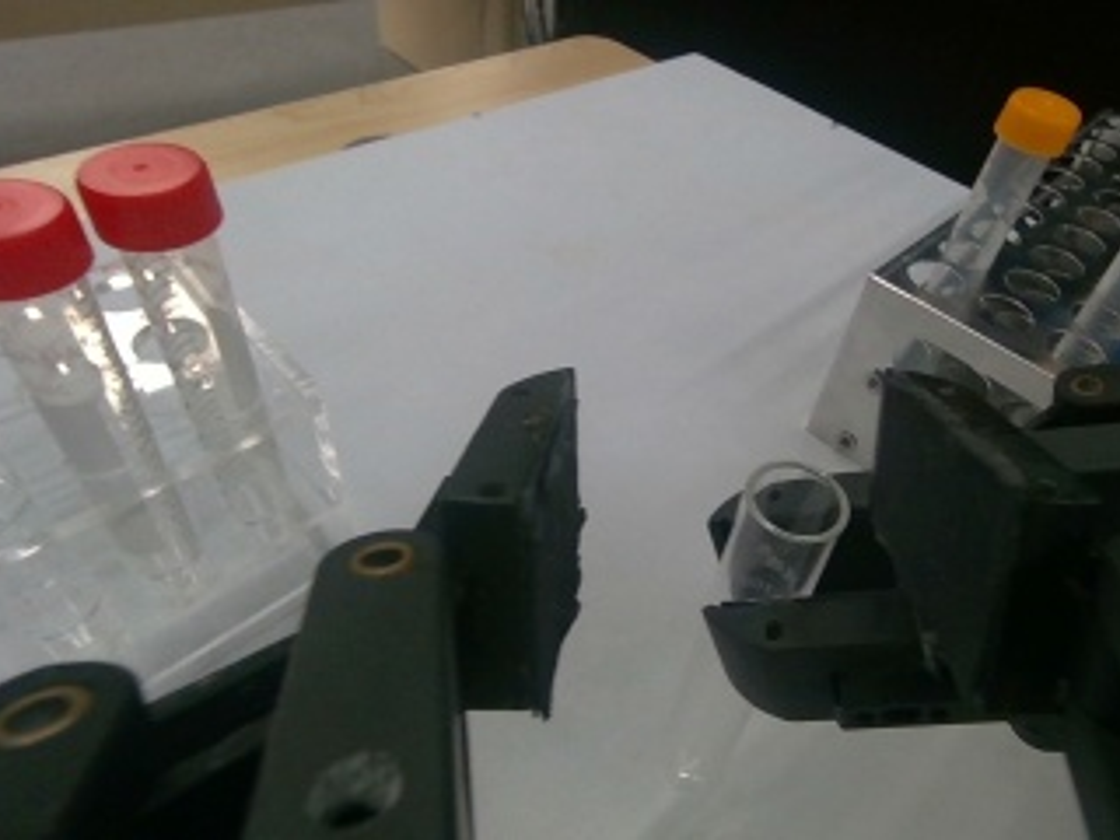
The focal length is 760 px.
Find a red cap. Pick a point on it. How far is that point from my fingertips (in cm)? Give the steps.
Where the fingertips would meet: pixel (717, 433), depth ≈ 11.2 cm
Red cap: pixel (148, 194), depth ≈ 13.0 cm
Forward = object depth - fingertip depth = 13.0 - 11.2 = 1.8 cm
Right of the fingertips ≈ -9.6 cm
Down from the fingertips ≈ -4.1 cm
Total distance = √(forward² + right² + down²) = √(1.8² + (-9.6)² + (-4.1)²) = 10.6 cm
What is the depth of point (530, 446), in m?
0.09
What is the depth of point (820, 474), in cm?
13.6
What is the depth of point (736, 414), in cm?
29.8
